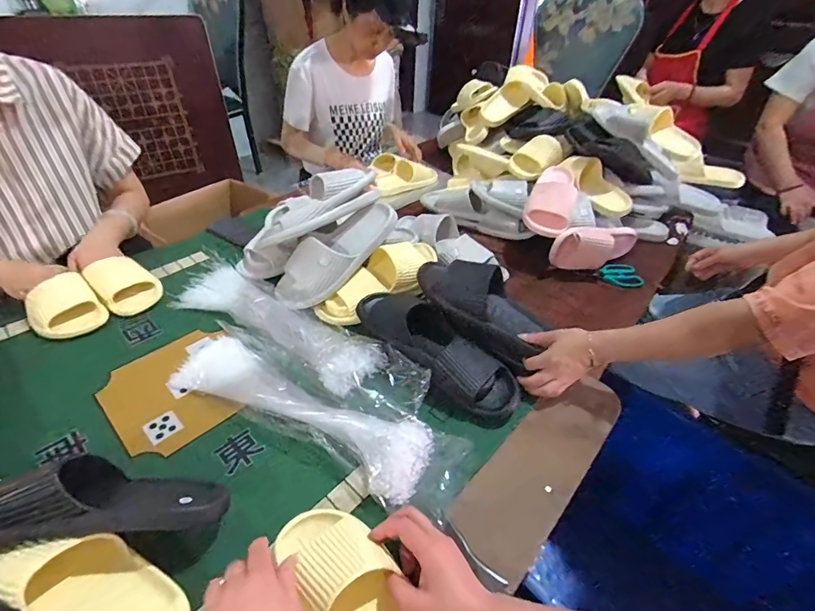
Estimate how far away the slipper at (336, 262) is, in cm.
78.2
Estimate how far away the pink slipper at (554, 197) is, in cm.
94.5
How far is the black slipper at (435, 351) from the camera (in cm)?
65.5
